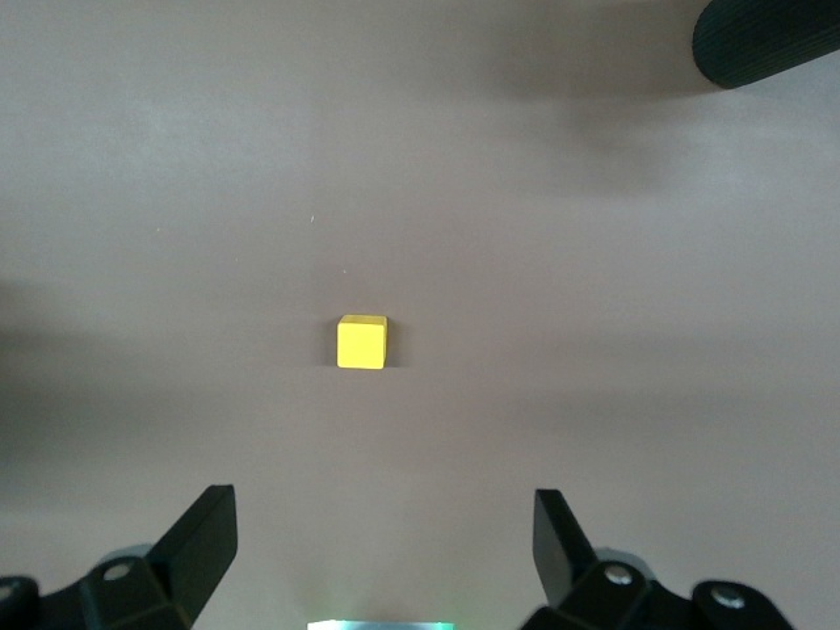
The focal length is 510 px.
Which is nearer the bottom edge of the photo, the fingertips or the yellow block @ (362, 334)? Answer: the fingertips
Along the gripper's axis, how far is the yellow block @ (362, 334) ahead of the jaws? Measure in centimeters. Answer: 37.8 centimeters
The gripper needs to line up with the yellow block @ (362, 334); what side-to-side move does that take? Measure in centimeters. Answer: 4.9 centimeters to the left
